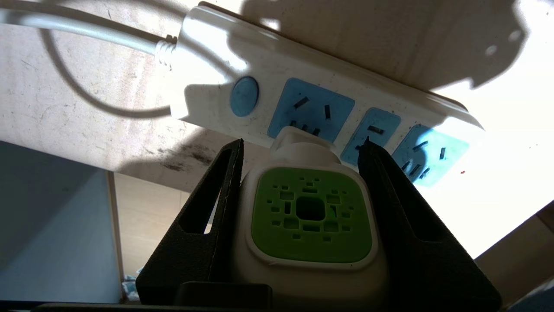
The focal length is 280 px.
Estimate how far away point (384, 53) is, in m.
0.15
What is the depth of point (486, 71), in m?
0.15
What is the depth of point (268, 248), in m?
0.08
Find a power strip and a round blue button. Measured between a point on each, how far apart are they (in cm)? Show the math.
Power strip: pixel (262, 85), depth: about 14.3 cm
Round blue button: pixel (245, 92), depth: about 14.4 cm
Gap across the image: about 1.0 cm
Depth gap = 14.4 - 14.3 = 0.1 cm
Straight-line distance = sqrt(gap across the image^2 + depth gap^2) = sqrt(1.0^2 + 0.1^2) = 1.0 cm
